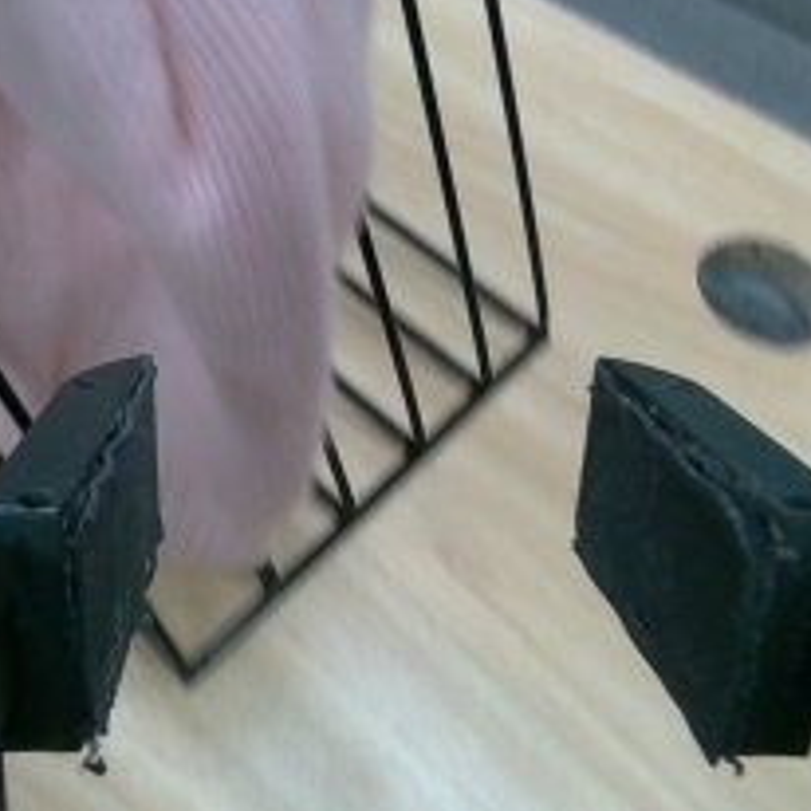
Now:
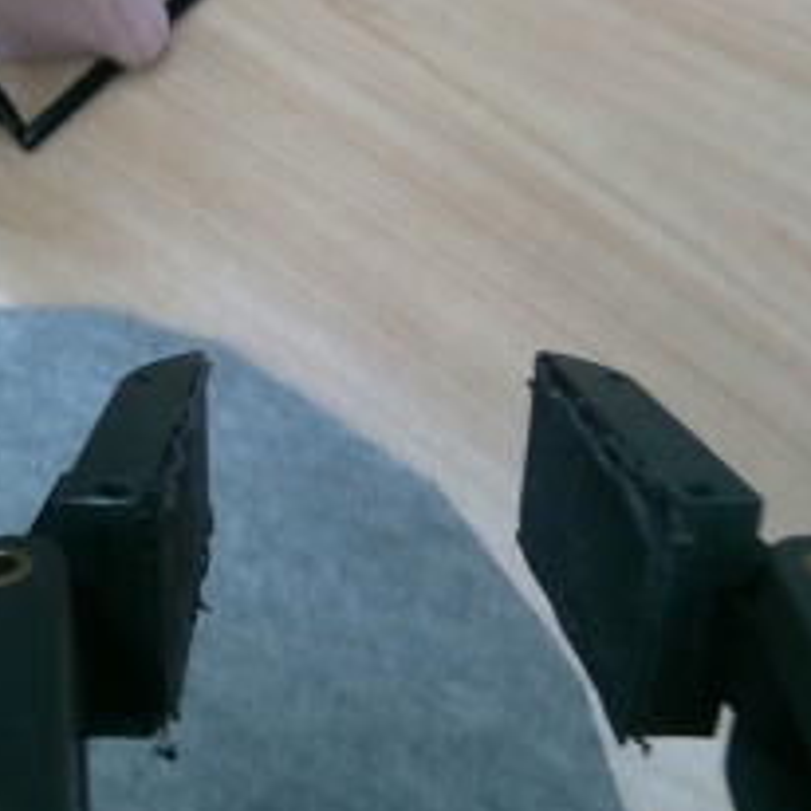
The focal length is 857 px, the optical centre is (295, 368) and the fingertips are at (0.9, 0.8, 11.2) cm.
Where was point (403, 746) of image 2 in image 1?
out of view
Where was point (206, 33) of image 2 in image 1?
[340, 578]
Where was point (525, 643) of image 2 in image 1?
out of view
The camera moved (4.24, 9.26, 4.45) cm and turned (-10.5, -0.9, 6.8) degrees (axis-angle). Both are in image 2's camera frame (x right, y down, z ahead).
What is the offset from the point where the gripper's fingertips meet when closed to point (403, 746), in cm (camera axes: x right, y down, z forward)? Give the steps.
In image 1: out of view, so can't triangulate
Estimated depth ≈ 14.3 cm
Right of the camera = (x - centre x) × depth / focal length = (403 - 295) × 14.3 / 857 = 1.8 cm
Down from the camera = (y - centre y) × depth / focal length = (746 - 368) × 14.3 / 857 = 6.3 cm
Offset = (right, down, depth) - fingertips = (1.8, 6.3, 14.3) - (0.9, 0.8, 11.2) = (0.9, 5.5, 3.1) cm
Between the fingers? no
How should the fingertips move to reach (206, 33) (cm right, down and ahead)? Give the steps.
In image 1: (340, 578)
Lens distortion: small
Without the rotation = (340, 578) rotated by (10.5, 0.9, -6.8) degrees = (367, 410)
Parallax in y = 410 - 33 = 377 px
Pixels from centre = 410 - 368 = 42 px
Depth = (focal length × move down - pixels from centre × move ahead) / parallax = (857 × 9.26 - 42 × 4.45) / 377 = (7935.82 - 186.9) / 377 = 7748.92 / 377 = 20.6 cm
Right of the camera = (x - centre x) × depth / focal length = (206 - 295) × 20.6 / 857 = -2.1 cm
Down from the camera = (y - centre y) × depth / focal length = (33 - 368) × 20.6 / 857 = -8.1 cm
Offset = (right, down, depth) - fingertips = (-2.1, -8.1, 20.6) - (0.9, 0.8, 11.2) = (-3.0, -8.9, 9.4) cm
Between the fingers? no
